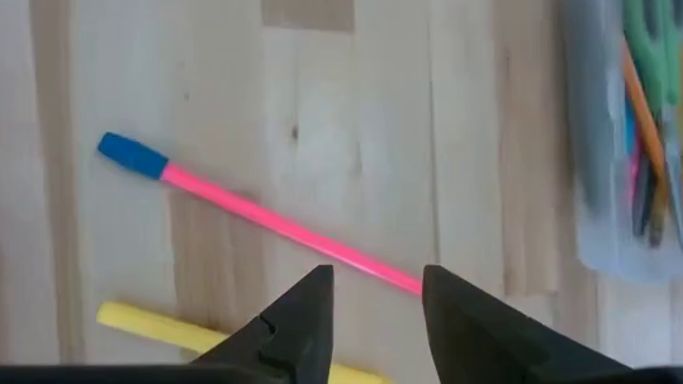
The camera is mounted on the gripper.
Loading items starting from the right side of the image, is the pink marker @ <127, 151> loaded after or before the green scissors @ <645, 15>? After.
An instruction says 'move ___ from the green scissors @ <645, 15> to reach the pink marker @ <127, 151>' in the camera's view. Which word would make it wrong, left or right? Right.
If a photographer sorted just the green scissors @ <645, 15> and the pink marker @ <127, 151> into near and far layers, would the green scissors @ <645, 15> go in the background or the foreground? The background.
